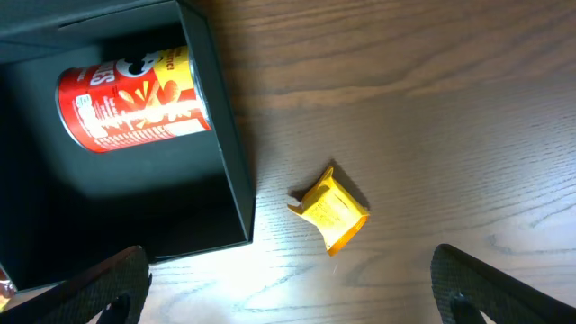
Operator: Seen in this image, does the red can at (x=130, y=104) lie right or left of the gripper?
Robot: Left.
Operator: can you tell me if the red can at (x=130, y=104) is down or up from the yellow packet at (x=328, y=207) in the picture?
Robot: Up.
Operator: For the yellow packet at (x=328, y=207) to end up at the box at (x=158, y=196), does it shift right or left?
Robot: Left.
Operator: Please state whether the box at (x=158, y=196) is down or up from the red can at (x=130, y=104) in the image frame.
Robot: Down.
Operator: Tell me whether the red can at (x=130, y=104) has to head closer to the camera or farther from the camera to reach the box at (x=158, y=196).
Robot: Farther.
